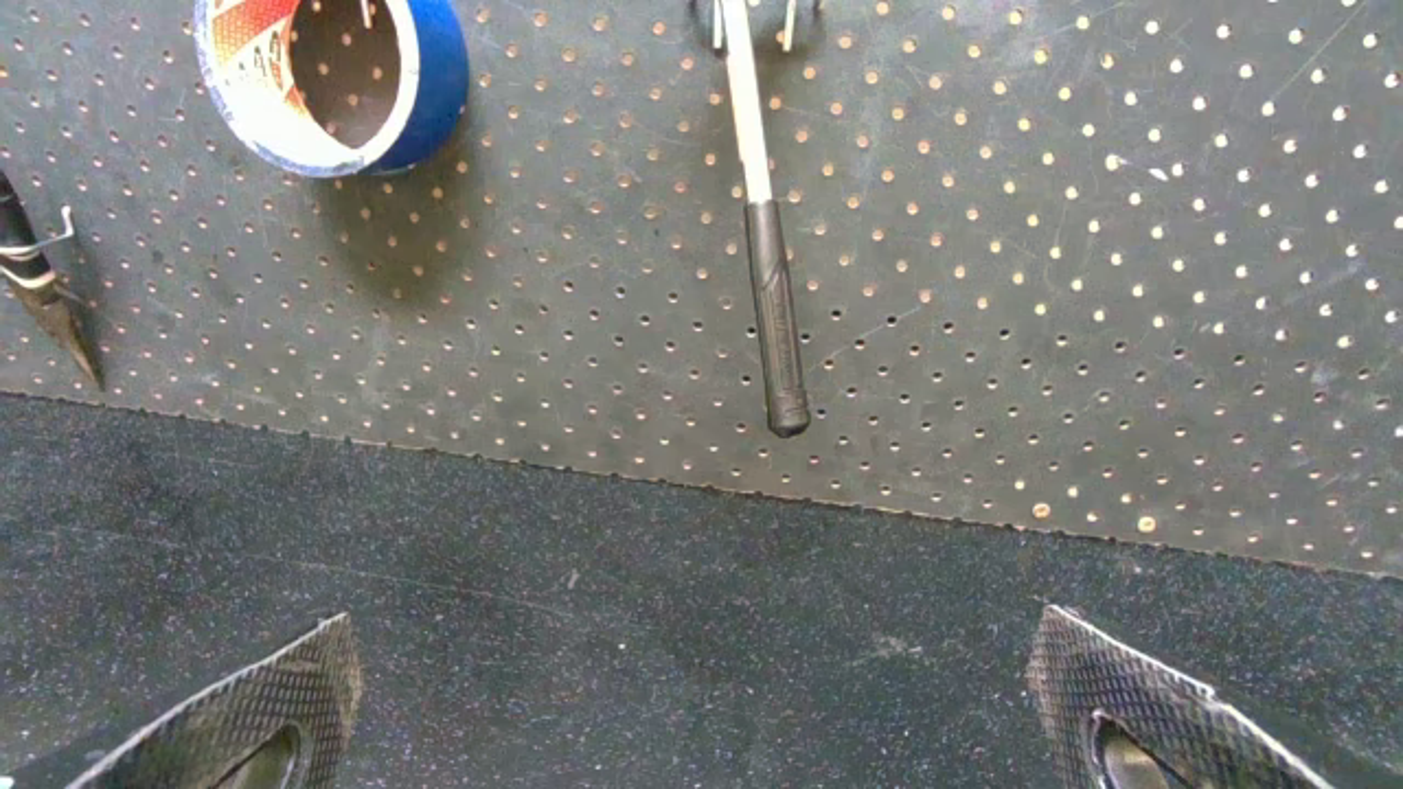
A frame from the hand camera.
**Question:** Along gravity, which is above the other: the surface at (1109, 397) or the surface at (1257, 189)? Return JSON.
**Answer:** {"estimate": "surface at (1257, 189)"}

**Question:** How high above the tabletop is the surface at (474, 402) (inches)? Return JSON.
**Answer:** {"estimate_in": 1.3}

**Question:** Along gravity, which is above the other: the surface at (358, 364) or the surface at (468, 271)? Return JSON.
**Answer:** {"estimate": "surface at (468, 271)"}

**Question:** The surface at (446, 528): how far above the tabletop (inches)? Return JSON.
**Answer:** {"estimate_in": 0.0}

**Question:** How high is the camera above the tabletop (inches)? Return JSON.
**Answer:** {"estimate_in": 9.3}

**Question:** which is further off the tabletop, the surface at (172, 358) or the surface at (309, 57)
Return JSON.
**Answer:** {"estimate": "surface at (309, 57)"}

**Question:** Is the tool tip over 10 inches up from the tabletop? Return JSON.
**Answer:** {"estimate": false}

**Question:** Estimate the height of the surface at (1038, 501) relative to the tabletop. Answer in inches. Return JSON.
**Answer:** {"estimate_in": 0.7}

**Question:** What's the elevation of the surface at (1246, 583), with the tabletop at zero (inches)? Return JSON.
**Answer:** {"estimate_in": 0.0}

